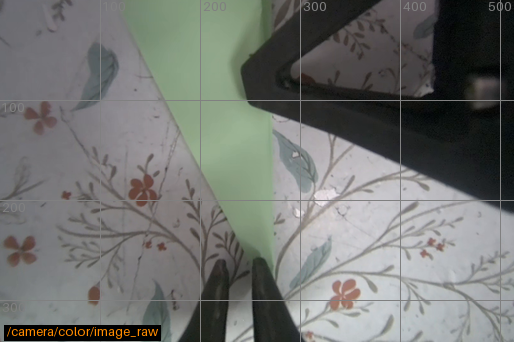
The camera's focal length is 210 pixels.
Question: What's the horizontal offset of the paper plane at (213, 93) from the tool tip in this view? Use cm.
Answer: 1.1 to the left

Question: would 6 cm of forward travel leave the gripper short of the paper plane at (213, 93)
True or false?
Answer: false

